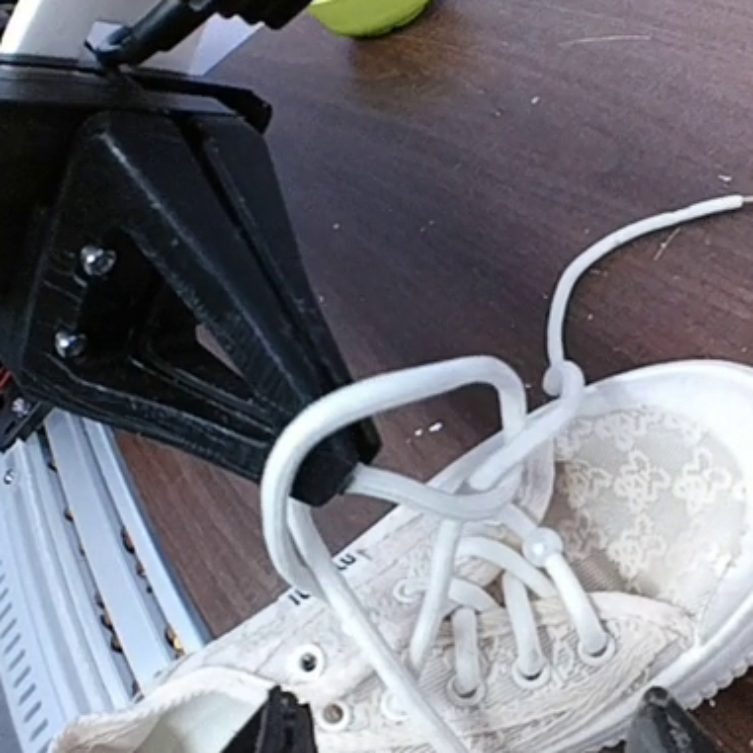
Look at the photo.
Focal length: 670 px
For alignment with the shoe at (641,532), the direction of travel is right.
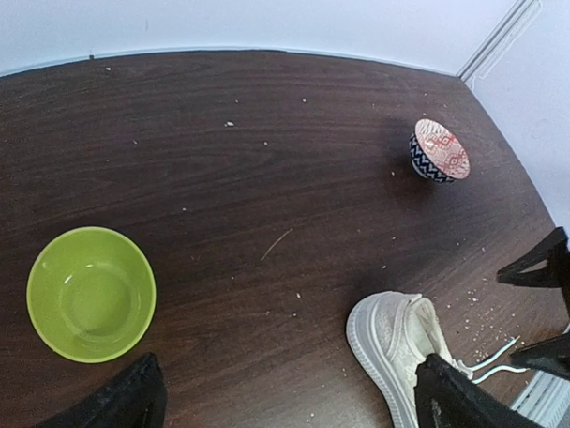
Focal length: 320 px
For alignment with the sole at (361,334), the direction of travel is right.
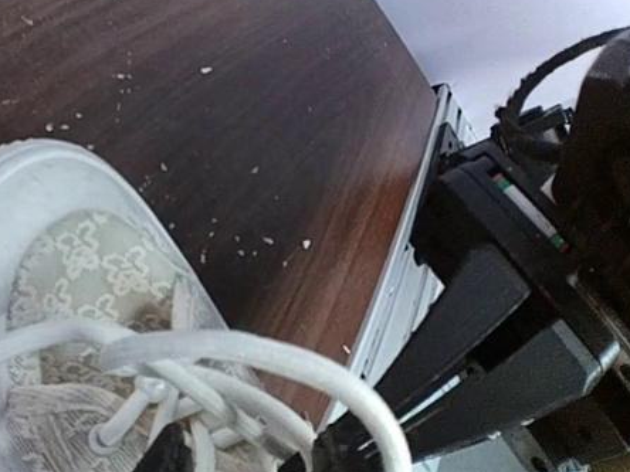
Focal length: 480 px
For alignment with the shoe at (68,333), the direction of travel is left.
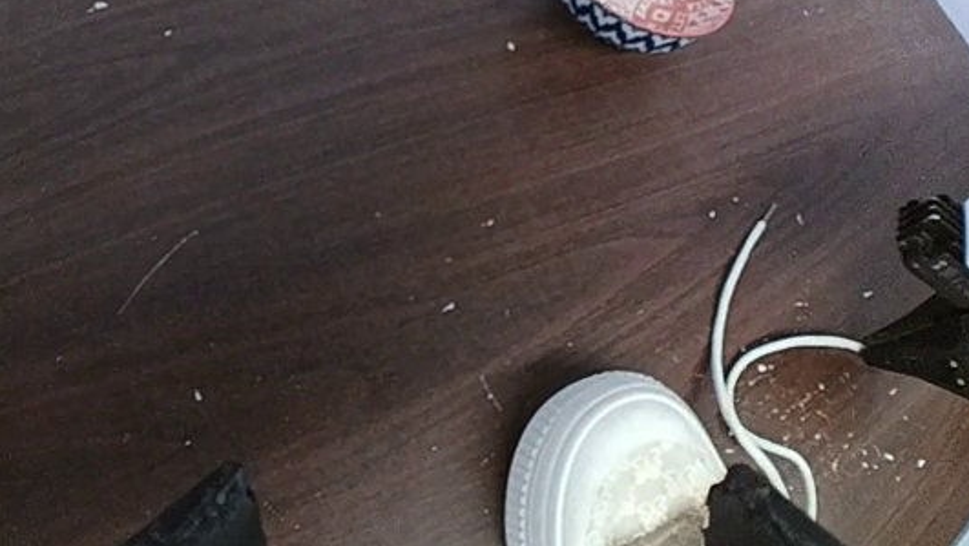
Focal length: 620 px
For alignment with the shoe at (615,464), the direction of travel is right.
